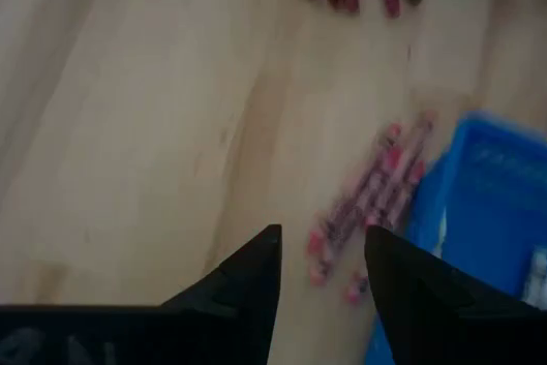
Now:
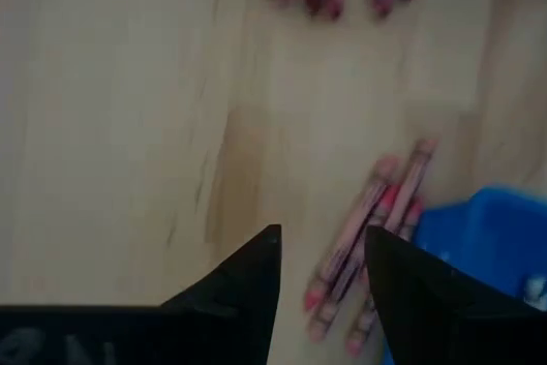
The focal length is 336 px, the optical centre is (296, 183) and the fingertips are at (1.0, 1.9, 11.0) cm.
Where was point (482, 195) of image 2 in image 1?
[462, 129]
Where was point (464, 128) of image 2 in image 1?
[464, 108]
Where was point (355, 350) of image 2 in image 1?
[353, 299]
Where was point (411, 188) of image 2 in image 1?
[412, 152]
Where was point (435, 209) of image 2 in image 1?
[434, 169]
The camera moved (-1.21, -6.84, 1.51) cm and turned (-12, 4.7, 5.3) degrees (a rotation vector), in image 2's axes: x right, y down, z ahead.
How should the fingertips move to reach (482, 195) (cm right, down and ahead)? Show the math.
In image 1: (462, 129)
Lens distortion: small
Corrected for the turn = (462, 129) rotated by (12, -4.7, -5.3) degrees = (429, 42)
Disparity in y = 42 - 195 = -153 px
Pixels from centre = 42 - 183 = -141 px
Depth = (focal length × move down - pixels from centre × move ahead) / disparity = (336 × (-6.84) - (-141) × 1.51) / (-153) = (-2298.24 - (-212.91)) / (-153) = -2085.33 / (-153) = 13.6 cm
Right of the camera = (x - centre x) × depth / focal length = (482 - 296) × 13.6 / 336 = 7.5 cm
Down from the camera = (y - centre y) × depth / focal length = (195 - 183) × 13.6 / 336 = 0.5 cm
Offset = (right, down, depth) - fingertips = (7.5, 0.5, 13.6) - (1.0, 1.9, 11.0) = (6.5, -1.4, 2.6) cm
If I closed now, would that point be between the fingertips? no
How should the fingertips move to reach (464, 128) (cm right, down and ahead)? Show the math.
In image 1: (464, 108)
Lens distortion: small
Corrected for the turn = (464, 108) rotated by (12, -4.7, -5.3) degrees = (431, 19)
Disparity in y = 19 - 128 = -109 px
Pixels from centre = 19 - 183 = -164 px
Depth = (focal length × move down - pixels from centre × move ahead) / disparity = (336 × (-6.84) - (-164) × 1.51) / (-109) = (-2298.24 - (-247.64)) / (-109) = -2050.6 / (-109) = 18.8 cm
Right of the camera = (x - centre x) × depth / focal length = (464 - 296) × 18.8 / 336 = 9.4 cm
Down from the camera = (y - centre y) × depth / focal length = (128 - 183) × 18.8 / 336 = -3.1 cm
Offset = (right, down, depth) - fingertips = (9.4, -3.1, 18.8) - (1.0, 1.9, 11.0) = (8.4, -5.0, 7.8) cm
If I closed now, would that point be between the fingertips? no
